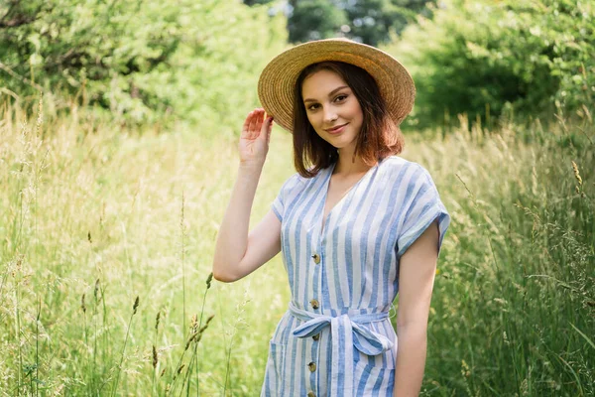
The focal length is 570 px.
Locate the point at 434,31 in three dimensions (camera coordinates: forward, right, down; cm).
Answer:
(1316, 317, -386)

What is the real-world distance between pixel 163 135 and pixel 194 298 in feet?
9.55

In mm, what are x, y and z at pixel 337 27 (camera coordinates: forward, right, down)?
(44656, 3144, -13391)

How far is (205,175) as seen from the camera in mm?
4465

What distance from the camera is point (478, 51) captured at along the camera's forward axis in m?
7.83

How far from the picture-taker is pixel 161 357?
8.89 feet

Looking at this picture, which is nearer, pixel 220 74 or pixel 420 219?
pixel 420 219

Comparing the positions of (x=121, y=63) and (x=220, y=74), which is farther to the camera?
(x=220, y=74)

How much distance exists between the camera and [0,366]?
1843mm

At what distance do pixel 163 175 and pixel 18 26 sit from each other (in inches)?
86.6

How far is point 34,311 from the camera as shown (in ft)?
7.98

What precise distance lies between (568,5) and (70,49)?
453cm

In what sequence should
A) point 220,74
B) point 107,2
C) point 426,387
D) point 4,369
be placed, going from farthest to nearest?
point 220,74
point 107,2
point 426,387
point 4,369

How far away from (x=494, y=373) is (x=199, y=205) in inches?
79.8

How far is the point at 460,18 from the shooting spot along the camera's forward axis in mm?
11648

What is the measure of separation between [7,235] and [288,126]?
1.32 meters

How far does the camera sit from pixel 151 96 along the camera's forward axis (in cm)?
805

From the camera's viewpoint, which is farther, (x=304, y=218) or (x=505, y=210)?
(x=505, y=210)

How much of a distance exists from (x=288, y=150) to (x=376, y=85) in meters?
11.9

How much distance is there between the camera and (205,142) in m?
7.20

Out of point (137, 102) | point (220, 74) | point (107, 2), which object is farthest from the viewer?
point (220, 74)

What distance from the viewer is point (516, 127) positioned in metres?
5.18

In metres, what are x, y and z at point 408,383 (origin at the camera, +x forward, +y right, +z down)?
(1.60, 0.31, 0.52)
